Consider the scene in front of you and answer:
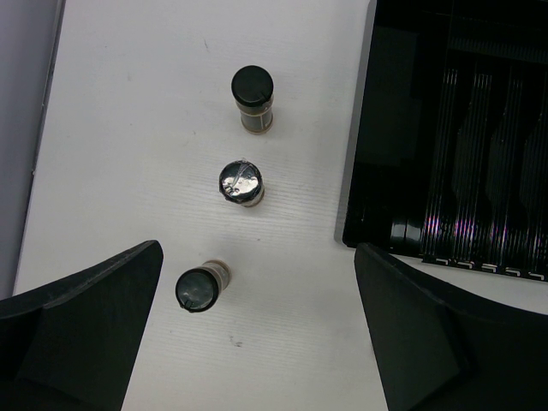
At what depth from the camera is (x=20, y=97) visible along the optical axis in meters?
0.429

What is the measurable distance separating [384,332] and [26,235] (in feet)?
1.522

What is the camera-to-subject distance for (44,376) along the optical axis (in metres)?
0.073

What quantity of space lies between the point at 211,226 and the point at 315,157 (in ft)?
0.514

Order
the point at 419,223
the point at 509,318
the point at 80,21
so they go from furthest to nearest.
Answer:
the point at 80,21
the point at 419,223
the point at 509,318

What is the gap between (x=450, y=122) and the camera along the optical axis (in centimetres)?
41.4

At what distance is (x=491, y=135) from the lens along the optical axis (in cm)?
41.5

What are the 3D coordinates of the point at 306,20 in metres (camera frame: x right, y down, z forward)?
(0.046, -0.250, 0.435)

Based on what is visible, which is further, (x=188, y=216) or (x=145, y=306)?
(x=188, y=216)

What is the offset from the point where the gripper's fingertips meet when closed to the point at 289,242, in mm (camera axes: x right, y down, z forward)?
(29, 23, 268)

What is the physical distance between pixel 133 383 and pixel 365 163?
39.6cm

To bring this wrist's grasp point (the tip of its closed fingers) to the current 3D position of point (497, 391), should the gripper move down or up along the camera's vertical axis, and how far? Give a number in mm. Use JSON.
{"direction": "down", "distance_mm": 17}

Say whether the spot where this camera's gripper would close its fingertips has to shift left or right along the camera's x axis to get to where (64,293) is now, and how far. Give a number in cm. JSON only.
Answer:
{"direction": "left", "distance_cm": 4.8}

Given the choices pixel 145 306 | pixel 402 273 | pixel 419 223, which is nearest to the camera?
pixel 402 273

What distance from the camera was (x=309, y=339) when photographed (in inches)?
16.15

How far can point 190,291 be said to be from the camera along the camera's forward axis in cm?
30.9

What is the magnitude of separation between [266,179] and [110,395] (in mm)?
337

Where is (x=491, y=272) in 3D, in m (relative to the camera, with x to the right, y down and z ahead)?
(0.250, 0.070, 0.374)

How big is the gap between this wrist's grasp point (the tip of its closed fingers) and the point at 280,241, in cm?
26.9

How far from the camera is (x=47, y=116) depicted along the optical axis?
42.7cm

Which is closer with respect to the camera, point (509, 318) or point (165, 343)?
point (509, 318)

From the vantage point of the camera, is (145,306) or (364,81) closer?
(145,306)

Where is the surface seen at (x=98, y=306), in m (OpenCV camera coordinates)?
(-0.050, 0.027, 0.096)

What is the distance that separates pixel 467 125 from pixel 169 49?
1.288 feet

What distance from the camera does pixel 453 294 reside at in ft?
0.286

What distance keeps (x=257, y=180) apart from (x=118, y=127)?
0.748ft

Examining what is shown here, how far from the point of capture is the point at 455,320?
2.80 inches
